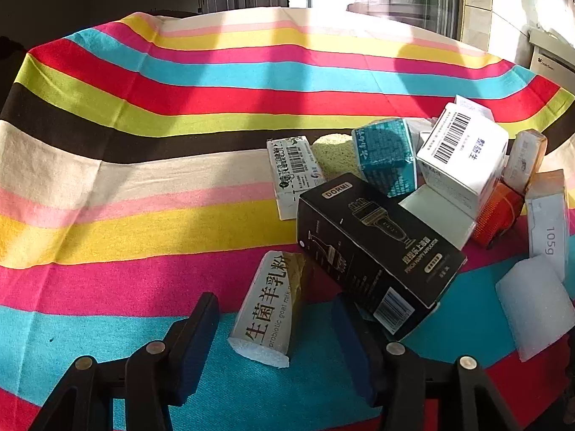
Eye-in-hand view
If arms enter from the left and right edges of the photo and the nearer arm always does the grasp, should the left arm take the barcoded white box near (462, 148)?
Answer: No
To put the teal packet near (386, 157) dead centre, is aiming the camera a bit more to the left the correct fix?
Answer: No
A puck slides from the barcoded white box near (462, 148) horizontally toward the right border of the image. Will it go over the image's central vertical line?
Answer: No
